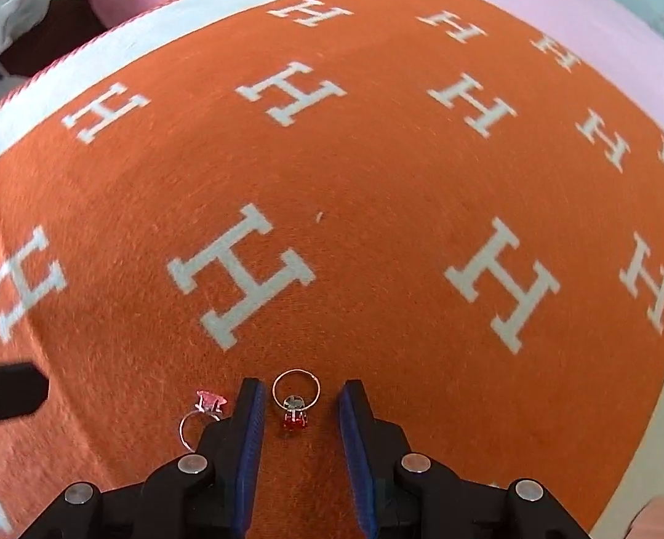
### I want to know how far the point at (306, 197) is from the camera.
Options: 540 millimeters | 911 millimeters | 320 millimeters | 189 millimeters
189 millimeters

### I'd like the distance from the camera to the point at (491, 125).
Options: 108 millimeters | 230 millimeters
230 millimeters

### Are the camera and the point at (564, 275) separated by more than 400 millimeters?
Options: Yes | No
No

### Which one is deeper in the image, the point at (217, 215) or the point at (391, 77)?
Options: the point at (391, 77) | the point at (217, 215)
the point at (391, 77)

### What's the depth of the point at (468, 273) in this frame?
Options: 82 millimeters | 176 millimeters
176 millimeters

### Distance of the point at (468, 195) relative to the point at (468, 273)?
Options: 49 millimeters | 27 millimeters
49 millimeters

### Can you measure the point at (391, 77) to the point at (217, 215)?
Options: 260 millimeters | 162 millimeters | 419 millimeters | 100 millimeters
162 millimeters

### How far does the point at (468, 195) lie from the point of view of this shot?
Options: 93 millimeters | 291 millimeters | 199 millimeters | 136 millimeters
199 millimeters

